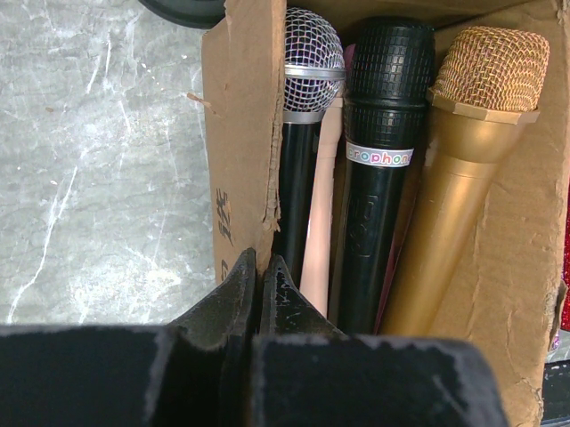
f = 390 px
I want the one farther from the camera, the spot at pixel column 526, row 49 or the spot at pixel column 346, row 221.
The spot at pixel column 346, row 221.
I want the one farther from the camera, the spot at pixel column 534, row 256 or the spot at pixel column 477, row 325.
The spot at pixel column 477, row 325.
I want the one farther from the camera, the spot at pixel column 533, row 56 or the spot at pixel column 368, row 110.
The spot at pixel column 368, row 110.
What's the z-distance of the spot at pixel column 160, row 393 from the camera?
Around 33 millimetres.
